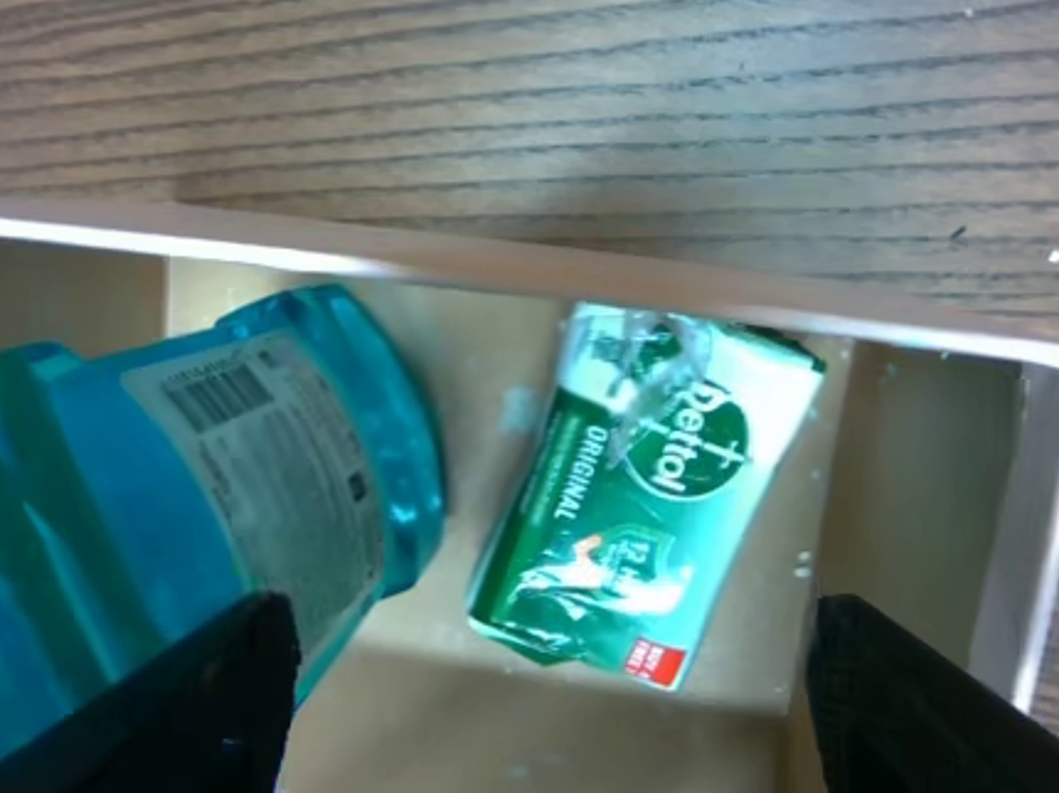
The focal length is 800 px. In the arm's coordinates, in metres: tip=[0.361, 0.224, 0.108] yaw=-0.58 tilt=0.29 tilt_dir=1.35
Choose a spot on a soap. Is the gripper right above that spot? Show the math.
Soap: at (641, 498)
Going straight down, the gripper lands at: (581, 444)
Gap right in the picture ≈ 0.014 m
Gap up in the picture ≈ -0.012 m
Picture right, in the arm's axes = (cos(yaw), sin(yaw)) = (cos(-0.58), sin(-0.58)) = (0.836, -0.548)
Picture up, in the arm's axes = (-sin(yaw), cos(yaw)) = (0.548, 0.836)
Move = gap right * picture right + gap up * picture up = 0.014 * (0.836, -0.548) + (-0.012) * (0.548, 0.836) = (0.005, -0.018) m
Goal = tip + move = (0.361, 0.224) + (0.005, -0.018) = (0.366, 0.206) m
Length of the move = sqrt(0.005^2 + (-0.018)^2) = 0.019 m
Lined up (within 0.02 m)? 0.019 < 0.02, so yes
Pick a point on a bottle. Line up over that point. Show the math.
Bottle: at (129, 523)
Going straight down, the gripper lands at: (581, 444)
Gap right in the picture ≈ -0.053 m
Gap up in the picture ≈ 0.010 m (measured in the arm's xy plane; from this camera angle, the point appears below the landing spot)
Picture right, in the arm's axes = (cos(yaw), sin(yaw)) = (cos(-0.58), sin(-0.58)) = (0.836, -0.548)
Picture up, in the arm's axes = (-sin(yaw), cos(yaw)) = (0.548, 0.836)
Move = gap right * picture right + gap up * picture up = -0.053 * (0.836, -0.548) + 0.010 * (0.548, 0.836) = (-0.039, 0.037) m
Goal = tip + move = (0.361, 0.224) + (-0.039, 0.037) = (0.322, 0.261) m
Length of the move = sqrt((-0.039)^2 + 0.037^2) = 0.054 m
Lined up already (within 0.02 m)? 0.054 >= 0.02, so no
